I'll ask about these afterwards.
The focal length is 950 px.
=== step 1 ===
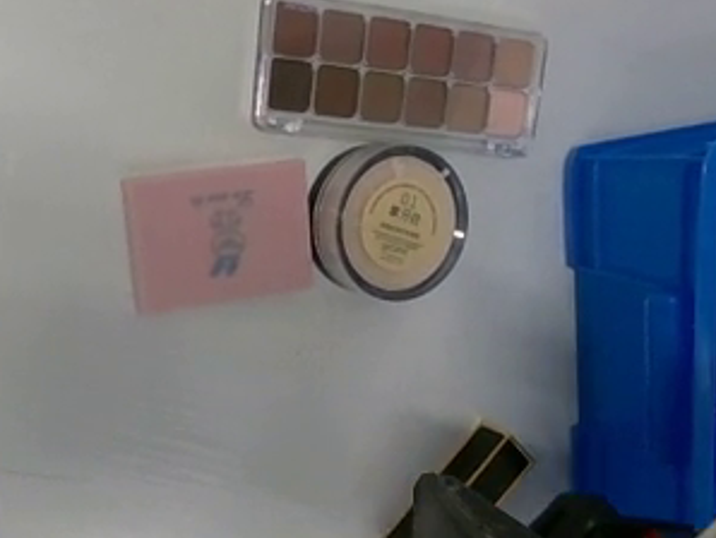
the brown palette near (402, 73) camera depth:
15.8 inches
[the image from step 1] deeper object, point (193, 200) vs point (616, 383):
point (616, 383)
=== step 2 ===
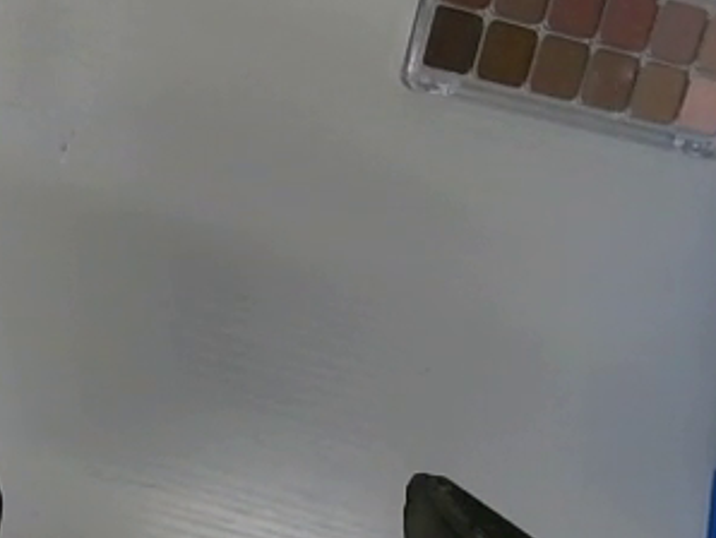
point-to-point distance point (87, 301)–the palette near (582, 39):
7.5 inches
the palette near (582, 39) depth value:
13.6 inches
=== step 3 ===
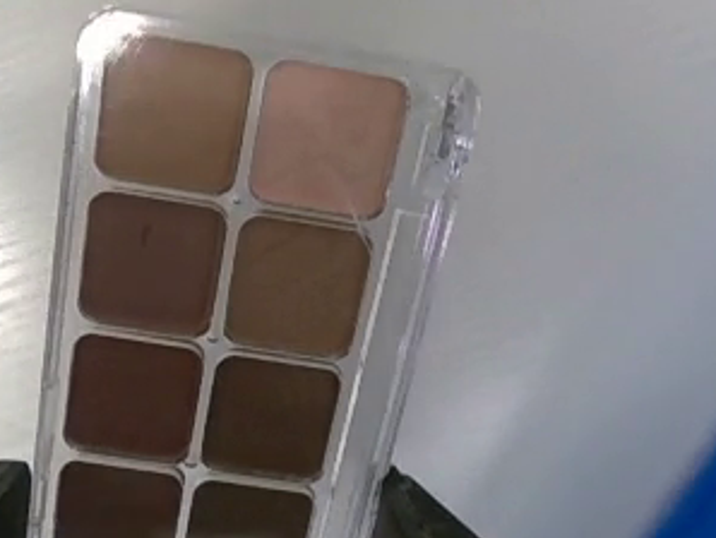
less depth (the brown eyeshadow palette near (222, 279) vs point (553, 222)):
the brown eyeshadow palette near (222, 279)
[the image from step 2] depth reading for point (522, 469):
15.2 inches
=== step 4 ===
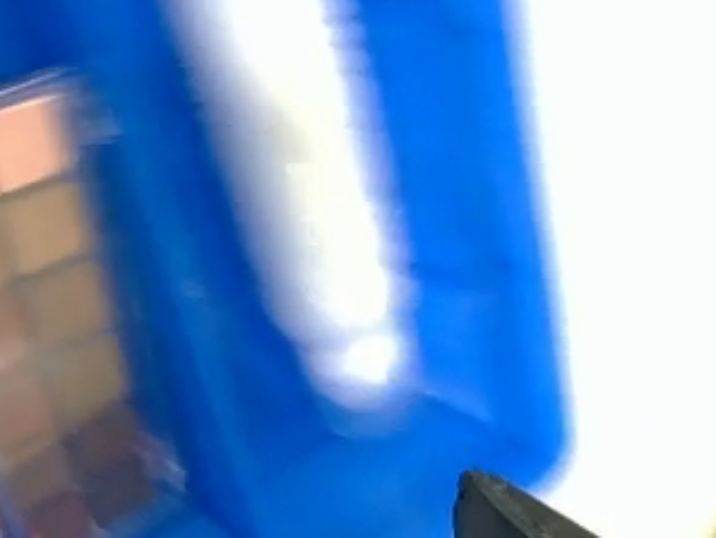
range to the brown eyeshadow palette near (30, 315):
8.7 inches
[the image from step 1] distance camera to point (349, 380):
16.2 inches
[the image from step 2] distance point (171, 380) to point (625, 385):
7.3 inches
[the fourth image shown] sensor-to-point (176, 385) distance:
10.5 inches
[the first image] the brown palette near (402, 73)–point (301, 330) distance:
4.4 inches
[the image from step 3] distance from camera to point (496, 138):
10.6 inches
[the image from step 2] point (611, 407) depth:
15.5 inches
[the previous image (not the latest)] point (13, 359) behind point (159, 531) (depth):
4.2 inches
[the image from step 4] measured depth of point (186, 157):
10.5 inches
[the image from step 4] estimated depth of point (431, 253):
10.8 inches
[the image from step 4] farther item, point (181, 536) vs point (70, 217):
point (181, 536)
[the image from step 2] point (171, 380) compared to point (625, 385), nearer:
point (171, 380)
